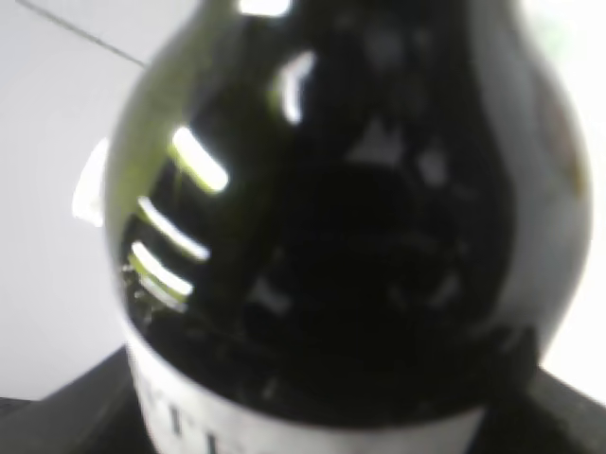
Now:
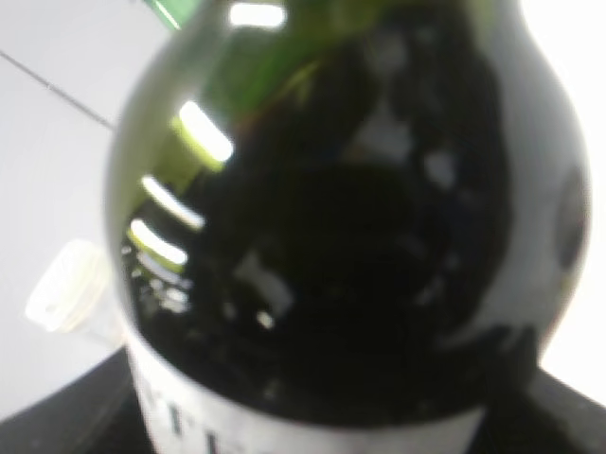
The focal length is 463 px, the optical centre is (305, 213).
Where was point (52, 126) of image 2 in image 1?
[47, 56]
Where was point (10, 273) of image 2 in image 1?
[41, 215]
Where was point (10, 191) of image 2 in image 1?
[21, 132]
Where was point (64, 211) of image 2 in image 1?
[79, 144]
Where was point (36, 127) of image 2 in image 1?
[31, 60]
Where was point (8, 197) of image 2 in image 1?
[20, 138]
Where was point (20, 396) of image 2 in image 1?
[76, 331]
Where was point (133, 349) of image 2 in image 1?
on the gripper
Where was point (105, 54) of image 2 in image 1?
out of view
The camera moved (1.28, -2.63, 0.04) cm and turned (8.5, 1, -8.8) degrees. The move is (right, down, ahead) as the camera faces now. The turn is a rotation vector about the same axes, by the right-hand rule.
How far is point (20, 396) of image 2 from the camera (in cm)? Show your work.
In image 1: (76, 331)
Lens distortion: small
Corrected for the turn = (76, 331) rotated by (-8.5, -1, 8.8) degrees = (34, 369)
Parallax in y = 369 - 396 = -27 px
Pixels from centre = 369 - 213 = 156 px
Depth = (focal length * move down - pixels from centre * move ahead) / parallax = (463 * (-2.63) - 156 * 0.04) / (-27) = (-1217.69 - 6.24) / (-27) = -1223.93 / (-27) = 45.3 cm
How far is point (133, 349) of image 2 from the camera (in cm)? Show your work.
In image 1: it moves with the camera, so can't triangulate
Depth: about 9.2 cm
